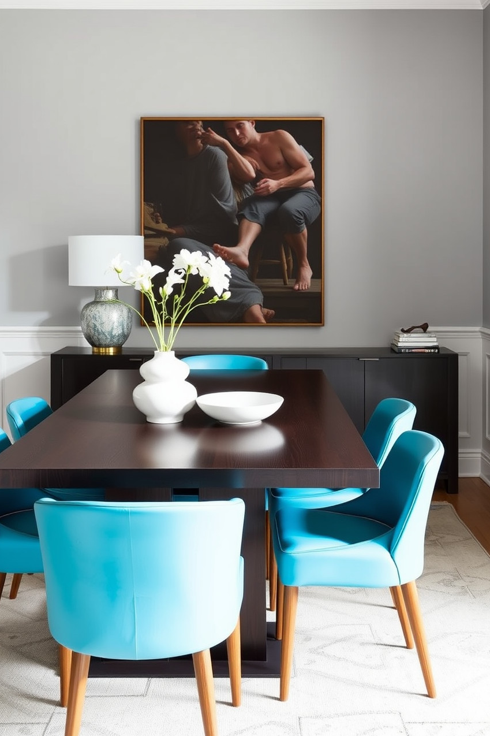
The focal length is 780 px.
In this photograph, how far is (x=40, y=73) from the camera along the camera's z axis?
15.8 feet

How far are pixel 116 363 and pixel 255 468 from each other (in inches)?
109

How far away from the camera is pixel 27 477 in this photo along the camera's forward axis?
1937 mm

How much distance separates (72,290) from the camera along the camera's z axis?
495cm

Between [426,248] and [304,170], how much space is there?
0.92 metres

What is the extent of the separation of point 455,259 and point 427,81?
1.12 meters

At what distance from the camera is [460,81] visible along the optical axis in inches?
190

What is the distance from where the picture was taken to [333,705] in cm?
230

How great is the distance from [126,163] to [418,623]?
352 cm

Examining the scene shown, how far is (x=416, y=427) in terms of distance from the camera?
4.53 m

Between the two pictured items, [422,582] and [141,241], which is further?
[141,241]

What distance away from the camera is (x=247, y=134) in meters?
4.82

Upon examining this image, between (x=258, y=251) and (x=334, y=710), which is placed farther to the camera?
(x=258, y=251)

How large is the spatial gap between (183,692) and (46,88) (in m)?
3.83

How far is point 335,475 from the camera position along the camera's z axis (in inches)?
76.3

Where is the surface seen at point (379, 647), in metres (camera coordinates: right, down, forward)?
(0.47, 0.97, 2.68)

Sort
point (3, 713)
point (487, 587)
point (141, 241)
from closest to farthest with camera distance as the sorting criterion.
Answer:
point (3, 713)
point (487, 587)
point (141, 241)

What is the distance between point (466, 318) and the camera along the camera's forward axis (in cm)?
496

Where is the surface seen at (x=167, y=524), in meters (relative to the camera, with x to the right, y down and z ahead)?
(-0.17, 0.34, 1.70)

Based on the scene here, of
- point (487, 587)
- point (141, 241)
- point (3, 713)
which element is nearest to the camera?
point (3, 713)

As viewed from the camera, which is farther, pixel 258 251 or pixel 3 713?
pixel 258 251

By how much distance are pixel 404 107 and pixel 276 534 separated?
338 centimetres

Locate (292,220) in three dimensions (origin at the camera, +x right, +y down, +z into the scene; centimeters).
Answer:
(30, -93, 487)
